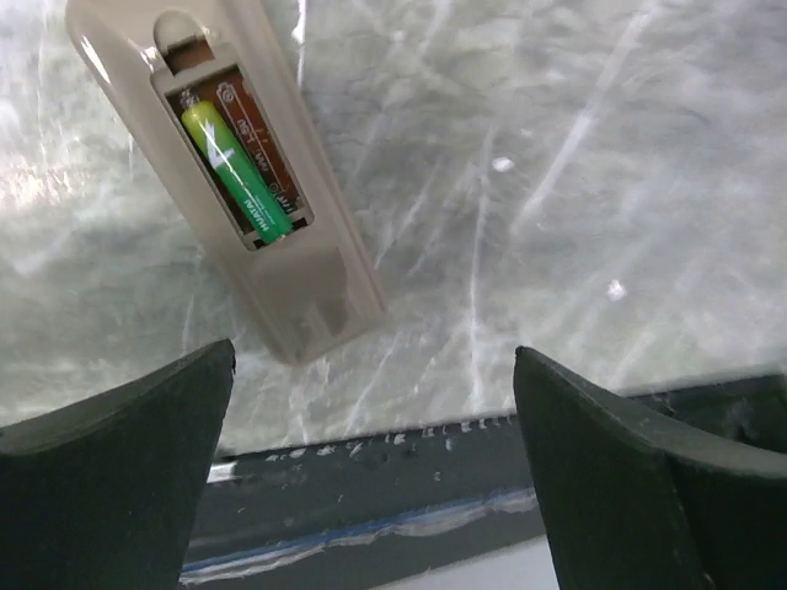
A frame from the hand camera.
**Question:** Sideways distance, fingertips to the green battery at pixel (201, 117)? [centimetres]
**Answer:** 4.8 cm left, approximately.

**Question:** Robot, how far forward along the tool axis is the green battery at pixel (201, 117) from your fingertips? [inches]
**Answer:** Roughly 1.6 in.

